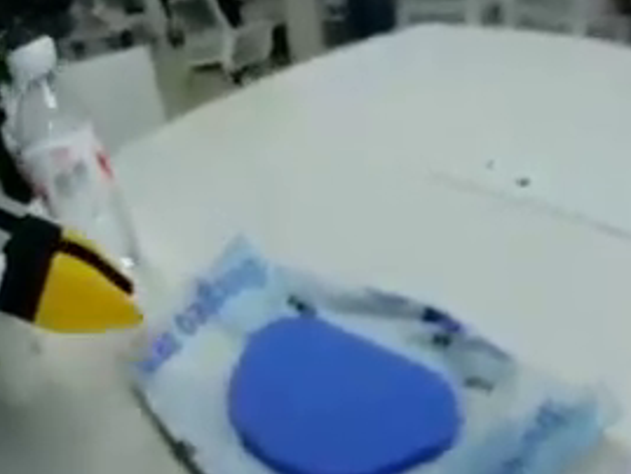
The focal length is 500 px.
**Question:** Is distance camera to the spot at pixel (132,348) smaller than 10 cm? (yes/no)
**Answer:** no

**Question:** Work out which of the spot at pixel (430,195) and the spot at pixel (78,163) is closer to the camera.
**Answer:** the spot at pixel (78,163)

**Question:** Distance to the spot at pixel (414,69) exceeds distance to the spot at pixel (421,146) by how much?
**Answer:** around 23.5 cm

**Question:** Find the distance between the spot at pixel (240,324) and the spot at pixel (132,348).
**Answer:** around 7.6 cm

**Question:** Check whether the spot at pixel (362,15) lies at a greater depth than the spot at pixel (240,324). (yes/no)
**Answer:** yes

